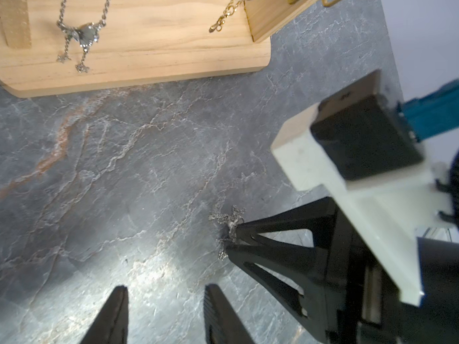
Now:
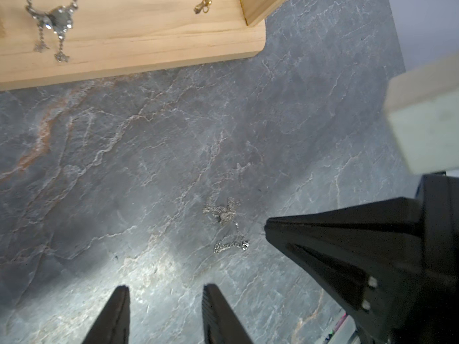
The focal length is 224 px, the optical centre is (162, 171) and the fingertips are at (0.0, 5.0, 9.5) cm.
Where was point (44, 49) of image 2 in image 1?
[66, 60]
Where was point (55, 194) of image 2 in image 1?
[70, 197]
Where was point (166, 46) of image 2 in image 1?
[178, 60]
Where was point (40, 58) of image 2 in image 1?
[62, 68]
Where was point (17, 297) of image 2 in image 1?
[32, 297]
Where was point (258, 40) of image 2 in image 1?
[263, 56]
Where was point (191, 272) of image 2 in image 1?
[196, 277]
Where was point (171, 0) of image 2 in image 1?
[184, 17]
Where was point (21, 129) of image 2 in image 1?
[41, 134]
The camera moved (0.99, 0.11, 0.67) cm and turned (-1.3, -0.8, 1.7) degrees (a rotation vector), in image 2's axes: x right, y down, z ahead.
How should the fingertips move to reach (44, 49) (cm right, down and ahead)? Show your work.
Same point in image 1: (66, 60)
Lens distortion: small
Without the rotation = (66, 60) rotated by (1.3, 0.8, -1.7) degrees = (65, 57)
Disparity in x = 65 − 44 = 21 px
Pixels from centre = 65 − 162 = -97 px
Depth = (focal length × move right − pixels from centre × move ahead) ÷ disparity = (224 × 0.99 − (-97) × 0.67) ÷ 21 = (221.76 − (-64.99)) ÷ 21 = 286.75 ÷ 21 = 13.7 cm
Right of the camera ≈ -7.2 cm
Down from the camera ≈ -7.0 cm
From the fingertips = (right, down, depth) − fingertips = (-7.2, -7.0, 13.7) − (0.0, 5.0, 9.5) = (-7.2, -12.0, 4.2) cm
Would closing now pinch that exact spot? no
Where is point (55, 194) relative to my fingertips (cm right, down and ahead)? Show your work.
Same point in image 1: (70, 197)
Lens distortion: small
Without the rotation = (70, 197) rotated by (1.3, 0.8, -1.7) degrees = (75, 194)
Disparity in x = 75 − 55 = 20 px
Pixels from centre = 75 − 162 = -87 px
Depth = (focal length × move right − pixels from centre × move ahead) ÷ disparity = (224 × 0.99 − (-87) × 0.67) ÷ 20 = (221.76 − (-58.29)) ÷ 20 = 280.05 ÷ 20 = 14.0 cm
Right of the camera = (x − centre x) × depth ÷ focal length = (55 − 162) × 14.0 ÷ 224 = -6.7 cm
Down from the camera = (y − centre y) × depth ÷ focal length = (194 − 171) × 14.0 ÷ 224 = 1.4 cm
From the fingertips = (right, down, depth) − fingertips = (-6.7, 1.4, 14.0) − (0.0, 5.0, 9.5) = (-6.7, -3.6, 4.5) cm
Would closing now pinch that exact spot? no
